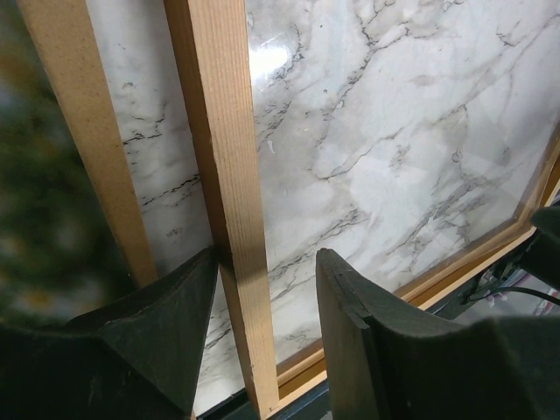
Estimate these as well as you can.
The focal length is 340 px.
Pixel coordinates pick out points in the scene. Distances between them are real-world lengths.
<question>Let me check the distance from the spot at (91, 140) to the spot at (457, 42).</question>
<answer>169 mm</answer>
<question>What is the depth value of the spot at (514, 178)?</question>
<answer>304 mm</answer>
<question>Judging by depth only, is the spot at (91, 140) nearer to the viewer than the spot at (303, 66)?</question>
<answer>yep</answer>
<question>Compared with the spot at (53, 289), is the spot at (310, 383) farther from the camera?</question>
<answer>yep</answer>
